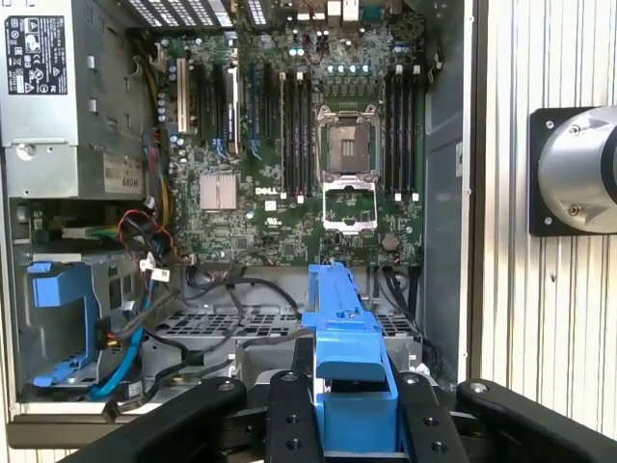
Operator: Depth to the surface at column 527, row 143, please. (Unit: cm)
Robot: 48.5 cm
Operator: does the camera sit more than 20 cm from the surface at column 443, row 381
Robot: Yes
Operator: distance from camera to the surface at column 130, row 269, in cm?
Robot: 41.1 cm
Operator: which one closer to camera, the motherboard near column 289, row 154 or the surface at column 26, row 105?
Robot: The surface at column 26, row 105
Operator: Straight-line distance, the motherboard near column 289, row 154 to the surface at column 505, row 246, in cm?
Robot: 30.4 cm
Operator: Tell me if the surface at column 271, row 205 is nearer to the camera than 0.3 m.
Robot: No
